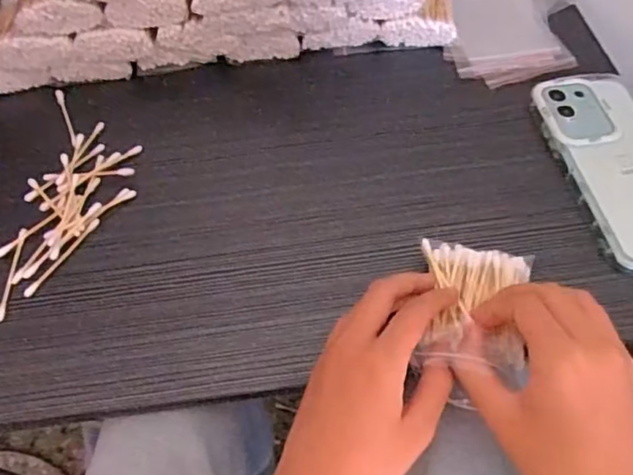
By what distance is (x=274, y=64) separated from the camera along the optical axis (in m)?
0.491

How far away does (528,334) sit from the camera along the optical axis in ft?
0.962

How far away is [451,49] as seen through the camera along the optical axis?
48.6 centimetres

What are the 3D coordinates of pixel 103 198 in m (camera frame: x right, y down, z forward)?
(-0.159, -0.029, 0.418)

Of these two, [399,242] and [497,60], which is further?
[497,60]

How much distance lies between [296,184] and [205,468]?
0.204 meters

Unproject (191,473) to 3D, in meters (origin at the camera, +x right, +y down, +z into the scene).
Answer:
(-0.075, 0.139, 0.345)

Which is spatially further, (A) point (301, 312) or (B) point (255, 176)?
(B) point (255, 176)

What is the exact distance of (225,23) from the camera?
0.447 meters

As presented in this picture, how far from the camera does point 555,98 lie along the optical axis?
445mm

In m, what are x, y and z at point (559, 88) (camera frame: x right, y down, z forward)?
(0.189, -0.117, 0.450)

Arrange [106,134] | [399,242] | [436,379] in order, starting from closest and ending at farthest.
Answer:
1. [436,379]
2. [399,242]
3. [106,134]

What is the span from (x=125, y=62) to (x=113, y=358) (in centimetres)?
25.4

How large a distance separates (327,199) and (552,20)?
26.7cm

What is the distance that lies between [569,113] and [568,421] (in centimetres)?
25.4

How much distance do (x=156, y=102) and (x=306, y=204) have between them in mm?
163

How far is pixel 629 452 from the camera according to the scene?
0.892 feet

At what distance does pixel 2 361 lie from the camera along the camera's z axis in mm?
366

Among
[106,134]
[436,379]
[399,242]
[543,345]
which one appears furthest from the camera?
[106,134]

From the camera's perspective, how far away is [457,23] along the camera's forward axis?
0.494 metres

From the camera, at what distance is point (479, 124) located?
0.452 meters

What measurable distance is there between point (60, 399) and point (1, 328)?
0.066 metres

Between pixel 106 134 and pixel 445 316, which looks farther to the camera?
pixel 106 134
